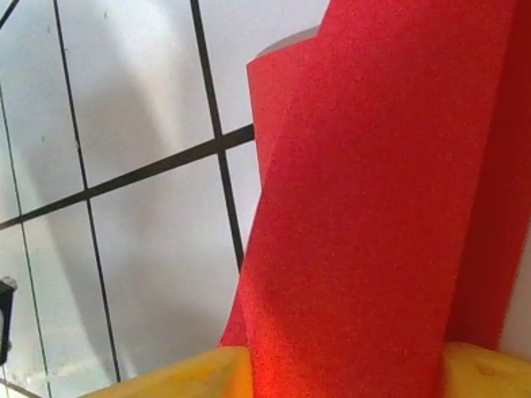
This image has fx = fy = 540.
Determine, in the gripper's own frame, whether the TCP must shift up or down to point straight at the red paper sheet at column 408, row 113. Move the gripper up.
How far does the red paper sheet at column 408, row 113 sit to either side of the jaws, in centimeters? Approximately 1.0 cm to the right.
